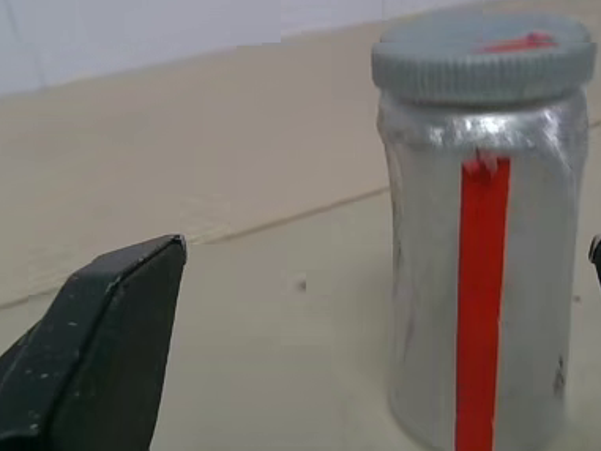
[request] please estimate depth for the spot at pixel <101, 333>
Answer in a sentence.
[reply] The scene depth at the spot at pixel <101, 333> is 0.069 metres.
[request] Which one is closer up, the spot at pixel <382, 407> or the spot at pixel <456, 355>? Answer in a sentence.
[reply] The nearer to the camera, of the spot at pixel <382, 407> and the spot at pixel <456, 355>, is the spot at pixel <456, 355>.
[request] How far would I have to move to get from the spot at pixel <156, 374> to the spot at pixel <464, 134> in a straight line? Answer in a sentence.
[reply] The distance separating the spot at pixel <156, 374> and the spot at pixel <464, 134> is roughly 0.079 metres.
[request] Of the spot at pixel <144, 279> and the spot at pixel <464, 134>, which one is farther from the camera? Answer in a sentence.
[reply] Comparing how far the spot at pixel <464, 134> and the spot at pixel <144, 279> are from the camera, the farther is the spot at pixel <464, 134>.
[request] Checking: how far is the spot at pixel <456, 355> from the spot at pixel <144, 279>? Answer in a sentence.
[reply] The 3D distance between the spot at pixel <456, 355> and the spot at pixel <144, 279> comes to 0.097 metres.
[request] What's the camera depth reading for the spot at pixel <559, 46>? Answer in a sentence.
[reply] The spot at pixel <559, 46> has a depth from the camera of 0.126 metres.
[request] Let me know the depth of the spot at pixel <156, 374>. Answer in a sentence.
[reply] The camera sees the spot at pixel <156, 374> at a depth of 0.087 metres.
